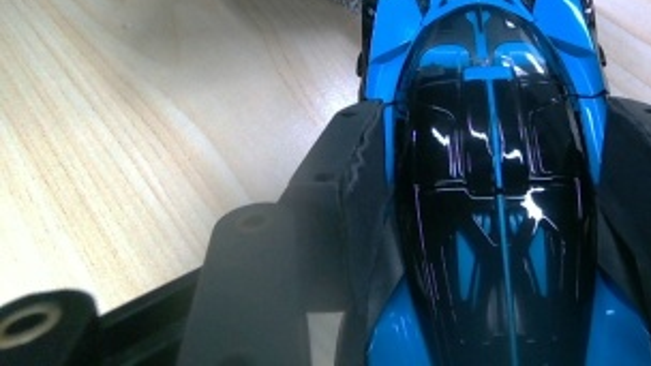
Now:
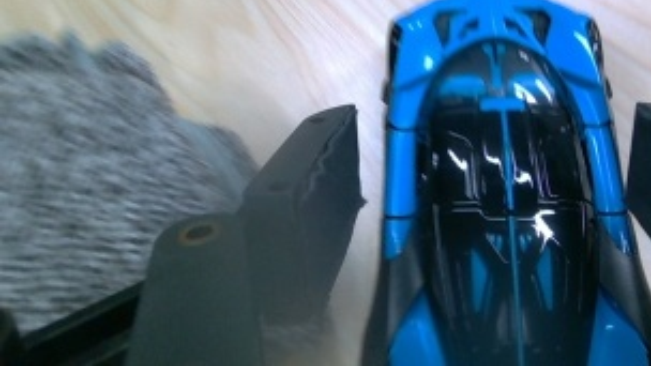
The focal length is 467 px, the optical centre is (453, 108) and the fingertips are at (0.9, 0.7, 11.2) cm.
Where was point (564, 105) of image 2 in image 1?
[555, 74]
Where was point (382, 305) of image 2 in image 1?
[361, 296]
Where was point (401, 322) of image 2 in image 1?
[380, 314]
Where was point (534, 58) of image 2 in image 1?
[521, 26]
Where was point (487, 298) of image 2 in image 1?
[475, 285]
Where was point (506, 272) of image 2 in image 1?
[495, 256]
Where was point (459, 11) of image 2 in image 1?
out of view
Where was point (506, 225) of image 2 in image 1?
[494, 205]
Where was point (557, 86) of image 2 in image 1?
[547, 54]
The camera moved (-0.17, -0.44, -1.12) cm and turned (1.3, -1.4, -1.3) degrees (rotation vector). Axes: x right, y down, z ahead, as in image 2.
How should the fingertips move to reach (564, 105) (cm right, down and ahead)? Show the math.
In image 1: (555, 74)
Lens distortion: small
With the camera's turn undone = (555, 74) rotated by (-1.3, 1.4, 1.3) degrees = (568, 87)
Shift in y = 87 − 105 = -18 px
Pixels from centre = 87 − 108 = -21 px
Depth = (focal length × move down − pixels from centre × move ahead) / shift = (467 × (-0.44) − (-21) × (-1.12)) / (-18) = (-205.48 − 23.52) / (-18) = -229 / (-18) = 12.7 cm
Right of the camera = (x − centre x) × depth / focal length = (564 − 453) × 12.7 / 467 = 3.0 cm
Down from the camera = (y − centre y) × depth / focal length = (105 − 108) × 12.7 / 467 = -0.1 cm
Offset = (right, down, depth) − fingertips = (3.0, -0.1, 12.7) − (0.9, 0.7, 11.2) = (2.1, -0.8, 1.5) cm
Between the fingers? no
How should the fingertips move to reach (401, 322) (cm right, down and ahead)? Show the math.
In image 1: (380, 314)
Lens distortion: small
With the camera's turn undone = (380, 314) rotated by (-1.3, 1.4, 1.3) degrees = (386, 324)
Shift in x = 386 − 401 = -15 px
Pixels from centre = 386 − 453 = -67 px
Depth = (focal length × move right − pixels from centre × move ahead) / shift = (467 × (-0.17) − (-67) × (-1.12)) / (-15) = (-79.39 − 75.04) / (-15) = -154.43 / (-15) = 10.3 cm
Right of the camera = (x − centre x) × depth / focal length = (401 − 453) × 10.3 / 467 = -1.1 cm
Down from the camera = (y − centre y) × depth / focal length = (322 − 108) × 10.3 / 467 = 4.7 cm
Offset = (right, down, depth) − fingertips = (-1.1, 4.7, 10.3) − (0.9, 0.7, 11.2) = (-2.0, 4.0, -0.9) cm
Between the fingers? no
